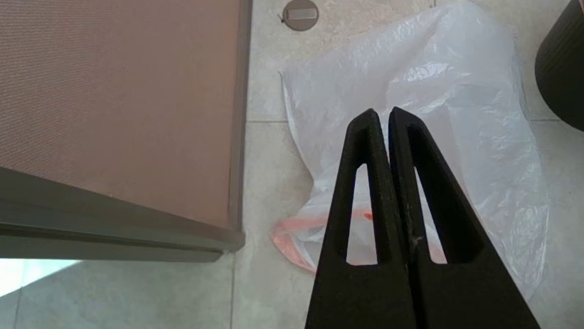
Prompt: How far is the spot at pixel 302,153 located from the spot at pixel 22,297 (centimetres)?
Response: 43.4 cm

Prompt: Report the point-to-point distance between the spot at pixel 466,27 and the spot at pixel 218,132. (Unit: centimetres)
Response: 35.1 cm

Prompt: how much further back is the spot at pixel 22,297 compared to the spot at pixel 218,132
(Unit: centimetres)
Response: 10.2 cm

